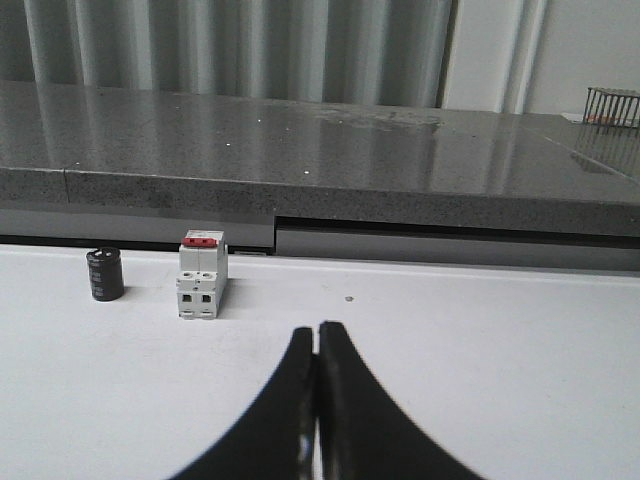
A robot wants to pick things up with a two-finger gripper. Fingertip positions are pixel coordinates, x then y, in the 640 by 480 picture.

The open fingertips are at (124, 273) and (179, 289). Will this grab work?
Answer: No

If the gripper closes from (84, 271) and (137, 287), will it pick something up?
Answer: Yes

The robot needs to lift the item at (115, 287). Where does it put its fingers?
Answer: [[77, 285], [134, 276]]

